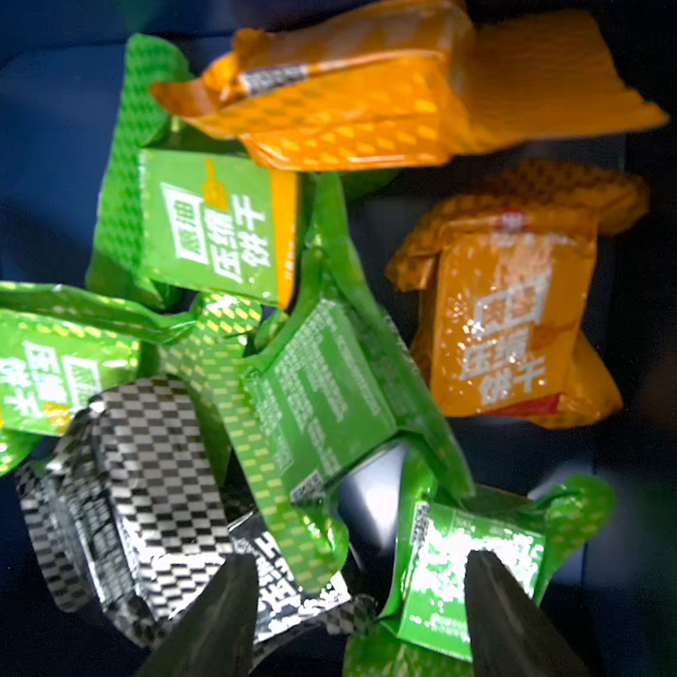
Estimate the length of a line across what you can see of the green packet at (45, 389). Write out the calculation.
Real size ≈ 4.9 cm
Opposite edges: (34, 446), (68, 286)
Size in pixels = sqrt((68 - 34)^2 + (446 - 286)^2) = 164 px
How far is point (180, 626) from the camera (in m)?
0.069
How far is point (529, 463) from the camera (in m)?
0.127
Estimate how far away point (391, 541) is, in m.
0.136
